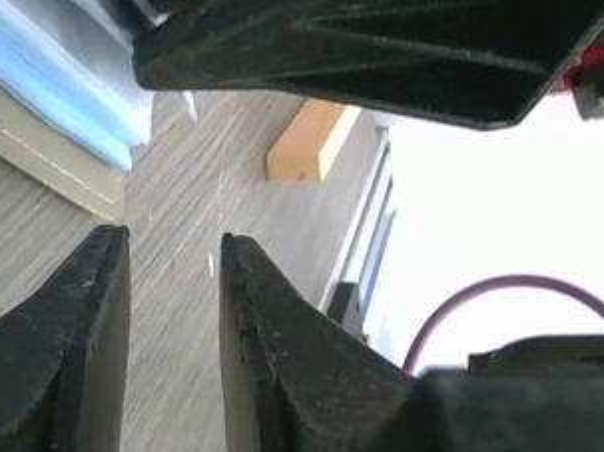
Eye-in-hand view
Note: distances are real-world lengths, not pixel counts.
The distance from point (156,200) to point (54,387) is 17.6 centimetres.
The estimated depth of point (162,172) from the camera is 25.8 centimetres.
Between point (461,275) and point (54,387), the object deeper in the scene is point (461,275).
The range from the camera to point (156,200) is 25.4 centimetres.
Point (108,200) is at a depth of 21.6 centimetres.
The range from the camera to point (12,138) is 17.0 centimetres.
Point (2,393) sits 7.8 centimetres from the camera.
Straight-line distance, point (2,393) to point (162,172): 18.4 centimetres.
